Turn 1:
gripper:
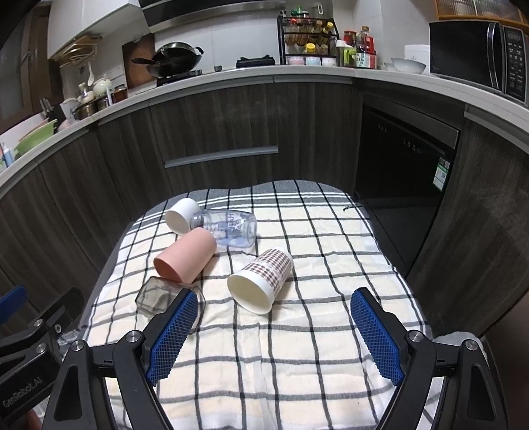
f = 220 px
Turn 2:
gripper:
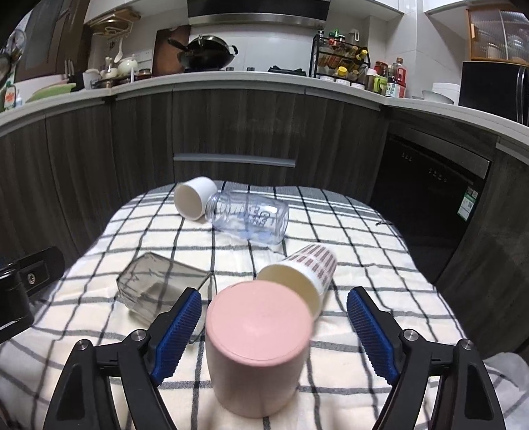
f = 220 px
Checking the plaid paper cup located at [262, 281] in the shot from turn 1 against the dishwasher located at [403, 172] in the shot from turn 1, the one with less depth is the plaid paper cup.
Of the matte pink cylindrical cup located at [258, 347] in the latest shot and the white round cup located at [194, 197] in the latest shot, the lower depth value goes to the matte pink cylindrical cup.
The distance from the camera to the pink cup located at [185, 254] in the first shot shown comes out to 0.337 m.
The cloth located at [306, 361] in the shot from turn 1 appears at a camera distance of 0.234 m.
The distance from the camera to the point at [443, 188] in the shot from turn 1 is 0.435 m.
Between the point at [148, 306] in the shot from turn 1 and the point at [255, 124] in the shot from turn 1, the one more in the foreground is the point at [148, 306] in the shot from turn 1.
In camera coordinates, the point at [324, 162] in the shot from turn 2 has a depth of 0.992 m.
